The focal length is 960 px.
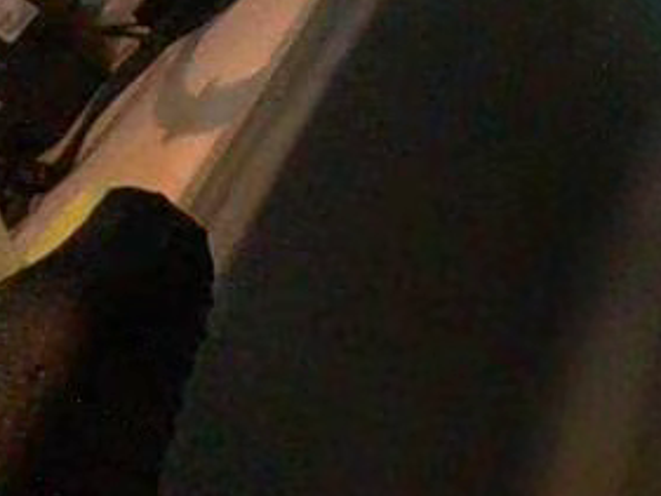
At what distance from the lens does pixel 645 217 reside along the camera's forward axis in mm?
390

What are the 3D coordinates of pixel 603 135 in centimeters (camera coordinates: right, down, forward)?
(11.4, -4.8, 38.4)

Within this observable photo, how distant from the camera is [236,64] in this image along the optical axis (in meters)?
0.451

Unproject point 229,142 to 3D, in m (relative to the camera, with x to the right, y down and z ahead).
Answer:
(-0.038, -0.041, 0.360)

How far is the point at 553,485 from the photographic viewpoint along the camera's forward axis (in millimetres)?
346

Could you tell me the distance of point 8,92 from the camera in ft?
2.411

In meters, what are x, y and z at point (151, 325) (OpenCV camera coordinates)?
(-0.015, 0.006, 0.086)

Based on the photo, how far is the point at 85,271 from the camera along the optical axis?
0.270 feet

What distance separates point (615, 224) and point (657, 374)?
0.217 feet

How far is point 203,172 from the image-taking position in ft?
1.165

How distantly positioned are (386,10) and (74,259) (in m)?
0.291

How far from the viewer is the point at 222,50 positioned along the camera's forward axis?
0.491 metres

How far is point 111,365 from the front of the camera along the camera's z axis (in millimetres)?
78

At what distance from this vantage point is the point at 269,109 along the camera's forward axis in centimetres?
34.9
